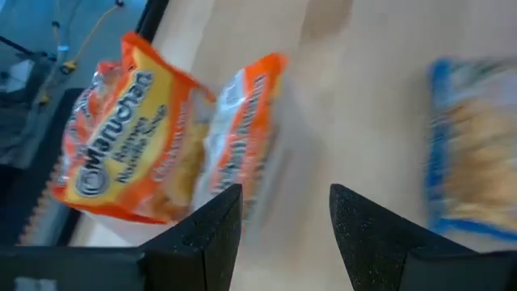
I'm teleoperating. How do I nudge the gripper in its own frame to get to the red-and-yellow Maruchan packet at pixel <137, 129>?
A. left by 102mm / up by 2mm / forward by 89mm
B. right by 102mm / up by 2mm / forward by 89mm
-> A
